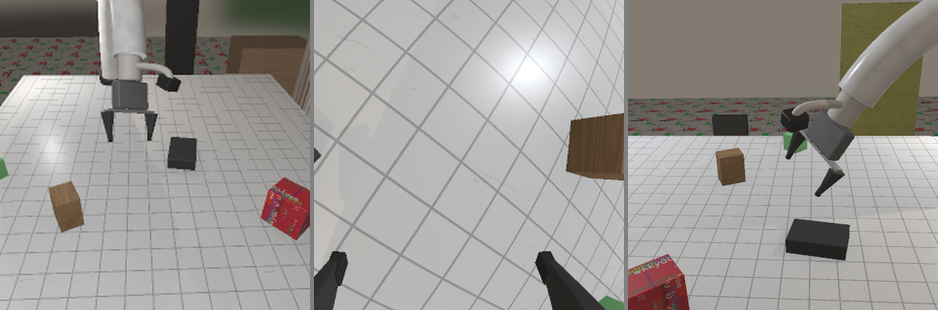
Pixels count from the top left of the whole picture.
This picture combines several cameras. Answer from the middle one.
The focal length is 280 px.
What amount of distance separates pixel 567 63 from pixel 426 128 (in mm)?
178

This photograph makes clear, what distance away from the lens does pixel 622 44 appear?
13.70 inches

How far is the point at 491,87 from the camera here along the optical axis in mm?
231

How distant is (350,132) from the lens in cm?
17.5

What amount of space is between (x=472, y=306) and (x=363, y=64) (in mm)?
215

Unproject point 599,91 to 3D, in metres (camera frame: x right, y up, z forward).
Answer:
(0.159, 0.077, 0.307)

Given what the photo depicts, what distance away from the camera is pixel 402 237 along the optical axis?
7.50 inches

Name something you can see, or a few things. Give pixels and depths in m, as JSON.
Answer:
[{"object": "block", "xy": [607, 148], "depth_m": 0.230}]

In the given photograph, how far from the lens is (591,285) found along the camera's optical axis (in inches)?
11.86

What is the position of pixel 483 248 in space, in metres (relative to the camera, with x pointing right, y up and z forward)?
(0.013, -0.077, 0.223)

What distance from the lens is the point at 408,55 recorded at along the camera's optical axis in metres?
0.197

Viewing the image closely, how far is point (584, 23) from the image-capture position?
0.304 m

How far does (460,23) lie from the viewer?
0.219 metres
